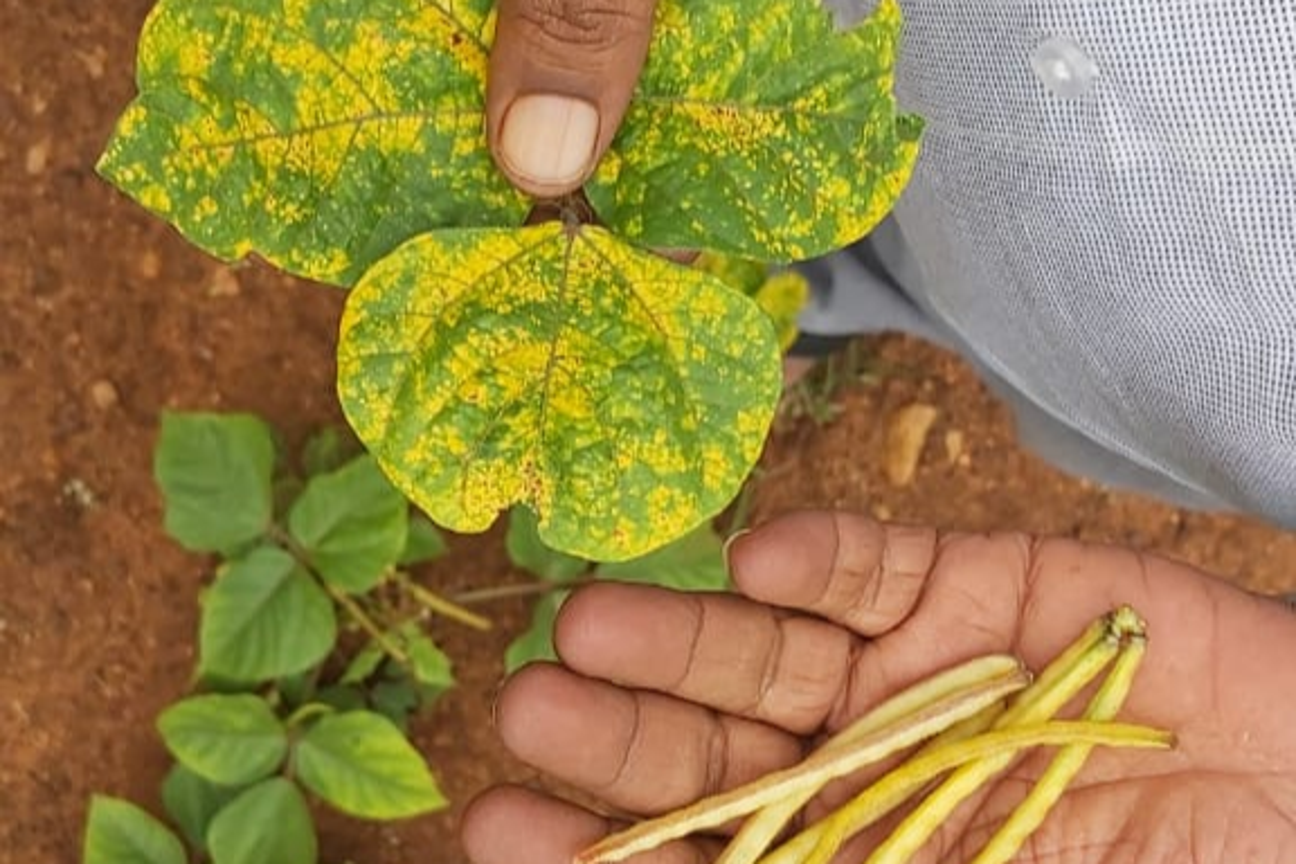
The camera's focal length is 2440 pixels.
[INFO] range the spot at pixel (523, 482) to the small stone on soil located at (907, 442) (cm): 33.0
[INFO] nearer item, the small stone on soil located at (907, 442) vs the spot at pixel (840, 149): spot at pixel (840, 149)
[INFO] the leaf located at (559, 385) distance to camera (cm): 37.8
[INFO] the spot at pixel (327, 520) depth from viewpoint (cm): 56.7
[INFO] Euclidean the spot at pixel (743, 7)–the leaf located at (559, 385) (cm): 6.4
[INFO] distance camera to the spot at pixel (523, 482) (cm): 38.3
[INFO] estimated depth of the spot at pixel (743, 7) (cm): 36.5
